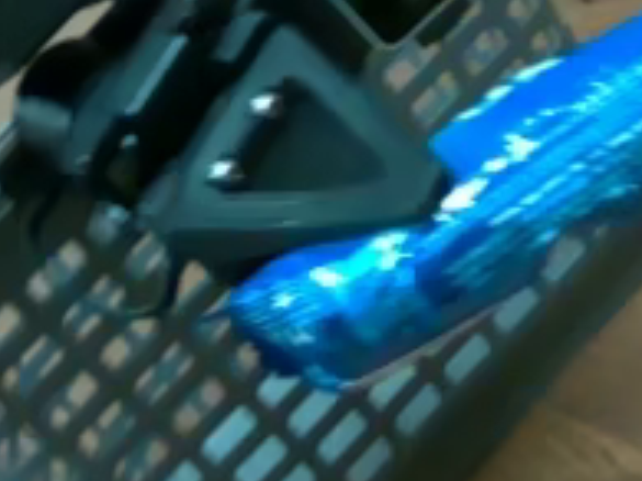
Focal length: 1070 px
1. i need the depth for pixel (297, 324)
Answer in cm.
25.4
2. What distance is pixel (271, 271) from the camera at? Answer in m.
0.264
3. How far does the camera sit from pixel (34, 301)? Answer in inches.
18.6
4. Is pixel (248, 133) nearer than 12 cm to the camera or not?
No.
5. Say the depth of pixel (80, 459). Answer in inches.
19.9
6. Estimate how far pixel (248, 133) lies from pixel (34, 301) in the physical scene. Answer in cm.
22.6
